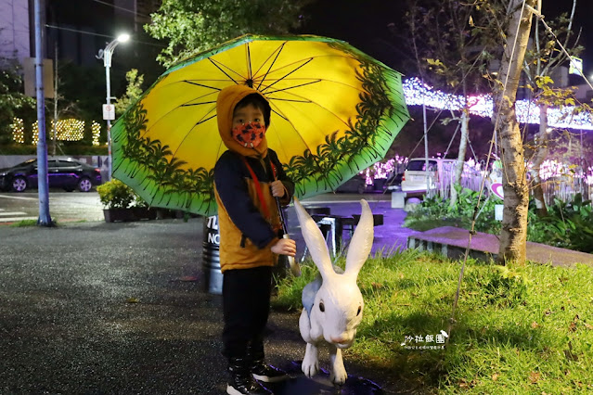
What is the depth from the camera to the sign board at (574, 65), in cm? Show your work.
Edges: (575, 56), (575, 74)
Real span across the view ≈ 16.8 cm
Apparent span = 74 − 56 = 18 px
Focal length ≈ 580 px
Distance from the camera = focal length × real span ÷ apparent span = 580 × 16.8 ÷ 18 = 541.3 cm
